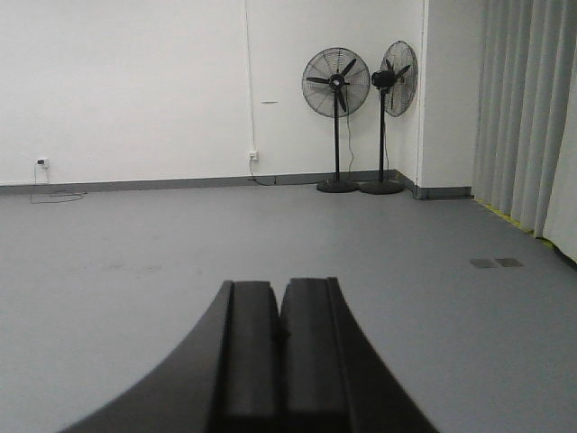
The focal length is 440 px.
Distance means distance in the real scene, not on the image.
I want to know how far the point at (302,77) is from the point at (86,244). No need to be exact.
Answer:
230 centimeters.
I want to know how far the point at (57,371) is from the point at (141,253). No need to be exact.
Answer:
110 centimeters.
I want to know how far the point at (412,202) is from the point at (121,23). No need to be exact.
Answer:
288 centimeters.
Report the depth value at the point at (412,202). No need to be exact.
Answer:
346 centimeters.
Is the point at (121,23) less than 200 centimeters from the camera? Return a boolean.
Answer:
False
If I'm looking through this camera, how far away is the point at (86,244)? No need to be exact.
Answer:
287 centimeters.
